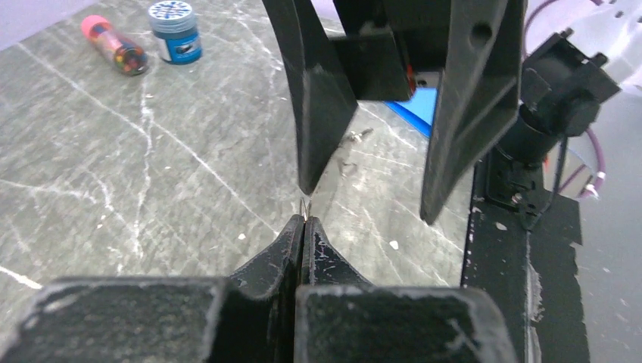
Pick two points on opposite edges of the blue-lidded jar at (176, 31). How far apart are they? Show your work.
Actual size: about 6.0 cm
Endpoints: (154, 36), (196, 28)
Size in the image = sqrt((196 - 154)^2 + (36 - 28)^2) = 43 px
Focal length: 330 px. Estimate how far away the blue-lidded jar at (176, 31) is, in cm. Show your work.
Depth = focal length * actual size / size in the image = 330 * 6.0 / 43 = 46.0 cm
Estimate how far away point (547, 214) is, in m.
0.383
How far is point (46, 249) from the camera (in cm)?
31.2
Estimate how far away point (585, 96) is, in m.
0.318
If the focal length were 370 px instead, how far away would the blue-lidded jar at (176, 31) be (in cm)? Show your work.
Depth = focal length * actual size / size in the image = 370 * 6.0 / 43 = 51.6 cm
